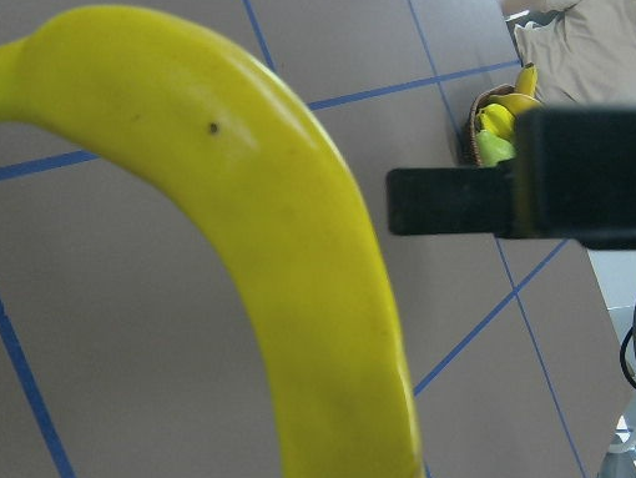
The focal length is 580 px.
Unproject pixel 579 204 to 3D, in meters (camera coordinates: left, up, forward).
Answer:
(-0.058, 0.008, 0.129)

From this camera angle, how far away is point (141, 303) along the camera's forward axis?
51.5 centimetres

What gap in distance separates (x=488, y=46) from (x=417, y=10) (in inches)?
10.01

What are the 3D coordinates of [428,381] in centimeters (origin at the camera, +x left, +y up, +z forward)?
(-15.1, -19.4, 79.4)

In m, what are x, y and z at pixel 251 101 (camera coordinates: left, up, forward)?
(0.014, 0.030, 0.125)

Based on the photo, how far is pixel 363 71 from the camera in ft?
2.77

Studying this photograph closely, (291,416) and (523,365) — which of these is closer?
(291,416)

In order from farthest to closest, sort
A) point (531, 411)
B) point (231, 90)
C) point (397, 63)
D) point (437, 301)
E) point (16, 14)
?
point (531, 411) > point (397, 63) > point (437, 301) > point (16, 14) > point (231, 90)

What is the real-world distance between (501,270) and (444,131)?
0.855 feet

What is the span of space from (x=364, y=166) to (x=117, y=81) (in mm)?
680

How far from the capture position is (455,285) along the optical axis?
2.938ft

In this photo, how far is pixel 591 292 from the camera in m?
1.28

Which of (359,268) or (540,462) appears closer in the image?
(359,268)

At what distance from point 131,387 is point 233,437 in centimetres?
11.8

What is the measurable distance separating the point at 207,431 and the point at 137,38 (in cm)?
46.8

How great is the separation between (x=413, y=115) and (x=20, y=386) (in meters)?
0.68

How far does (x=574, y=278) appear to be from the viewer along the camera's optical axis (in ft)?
4.04

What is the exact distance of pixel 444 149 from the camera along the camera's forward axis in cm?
96.2

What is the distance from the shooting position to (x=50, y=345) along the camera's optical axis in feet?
1.48

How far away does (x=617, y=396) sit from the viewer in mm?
1263

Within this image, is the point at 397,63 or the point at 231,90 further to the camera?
the point at 397,63

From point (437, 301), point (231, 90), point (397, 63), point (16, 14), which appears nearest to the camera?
point (231, 90)

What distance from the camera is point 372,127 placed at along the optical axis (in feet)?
2.72
